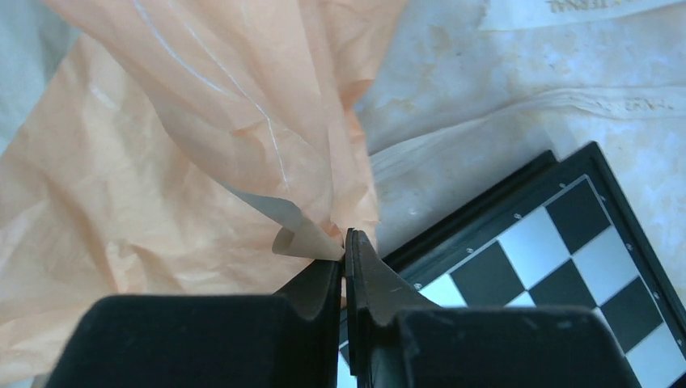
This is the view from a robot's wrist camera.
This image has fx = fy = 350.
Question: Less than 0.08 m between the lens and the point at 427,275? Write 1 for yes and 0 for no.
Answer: 0

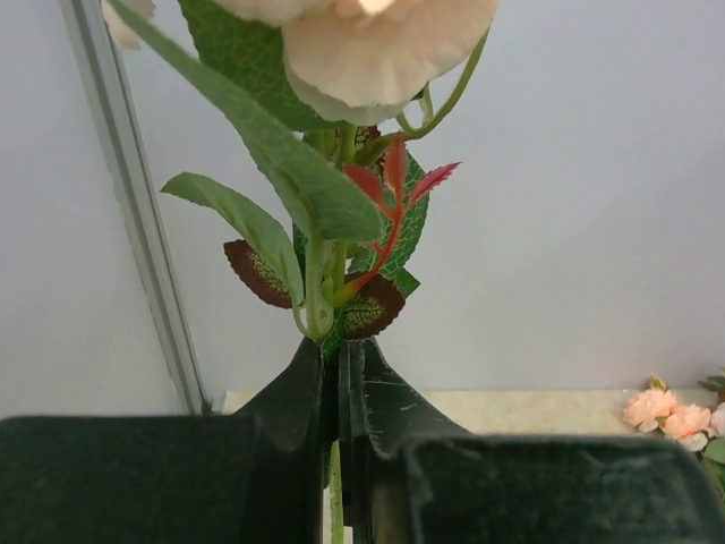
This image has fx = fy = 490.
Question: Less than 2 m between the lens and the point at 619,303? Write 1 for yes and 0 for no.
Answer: 1

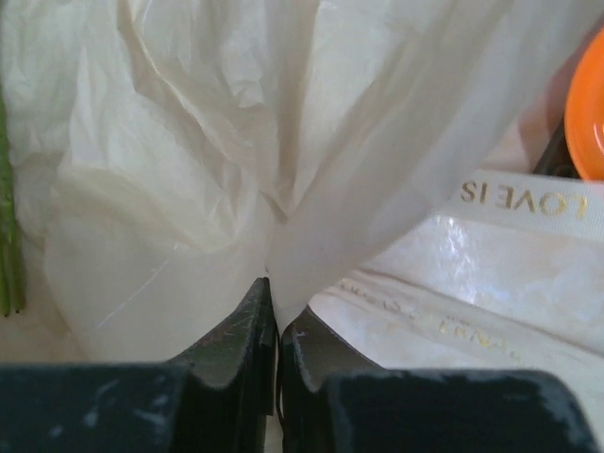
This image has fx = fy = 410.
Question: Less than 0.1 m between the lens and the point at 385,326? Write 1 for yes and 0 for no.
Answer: 0

